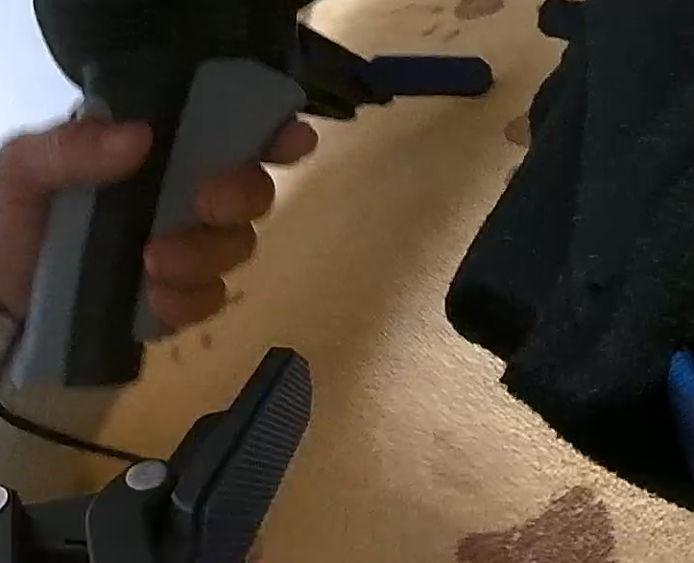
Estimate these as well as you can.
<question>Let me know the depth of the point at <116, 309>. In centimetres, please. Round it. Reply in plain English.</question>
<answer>The distance between the lens and the point at <116, 309> is 16 centimetres.</answer>
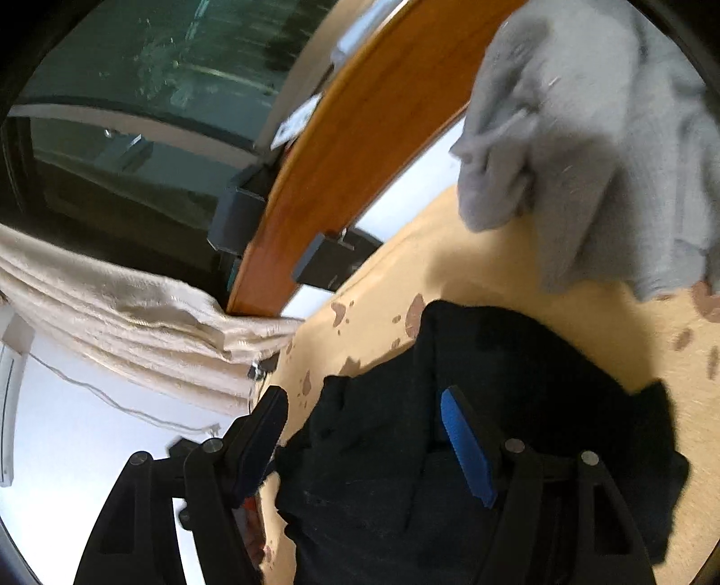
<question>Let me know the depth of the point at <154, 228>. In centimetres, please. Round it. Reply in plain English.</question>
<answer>The distance between the lens and the point at <154, 228> is 61 centimetres.</answer>
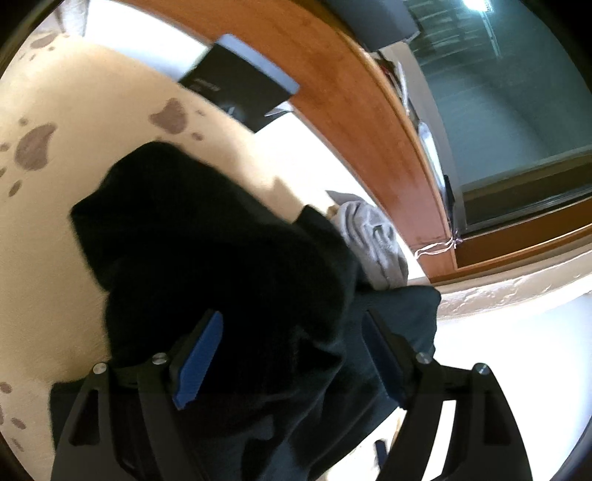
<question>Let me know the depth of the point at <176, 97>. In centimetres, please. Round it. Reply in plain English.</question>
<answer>The distance between the lens and the point at <176, 97> is 17 centimetres.</answer>
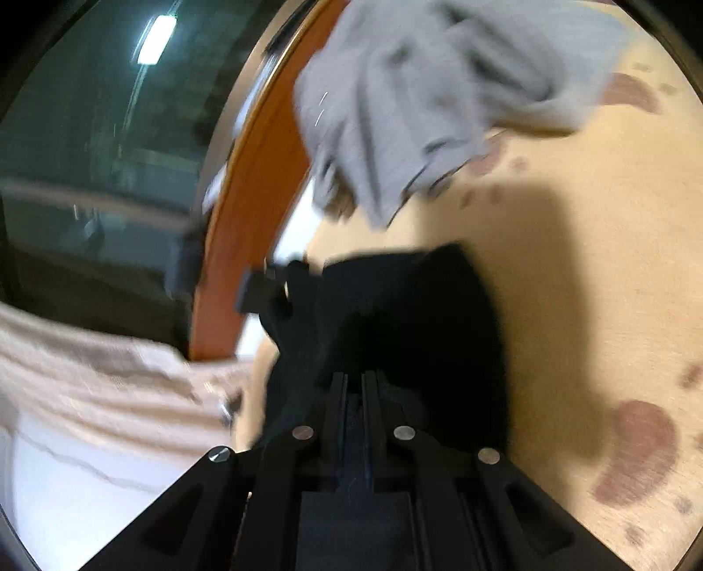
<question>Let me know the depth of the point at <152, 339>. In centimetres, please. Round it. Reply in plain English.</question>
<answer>The distance between the lens and the point at <152, 339> is 64 centimetres.</answer>
